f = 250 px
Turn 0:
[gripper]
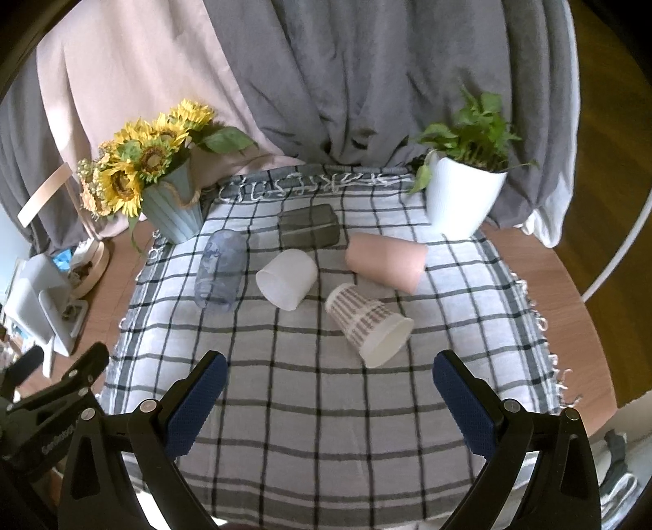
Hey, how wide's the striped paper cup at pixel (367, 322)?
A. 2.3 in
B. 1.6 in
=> A.
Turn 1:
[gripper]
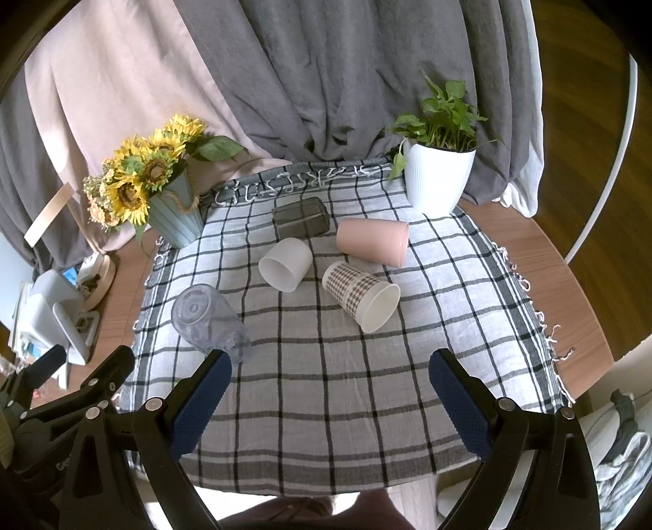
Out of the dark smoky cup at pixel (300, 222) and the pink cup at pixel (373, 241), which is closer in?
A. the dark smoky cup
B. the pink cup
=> B.
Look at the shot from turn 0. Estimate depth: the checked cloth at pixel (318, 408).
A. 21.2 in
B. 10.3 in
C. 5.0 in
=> B.
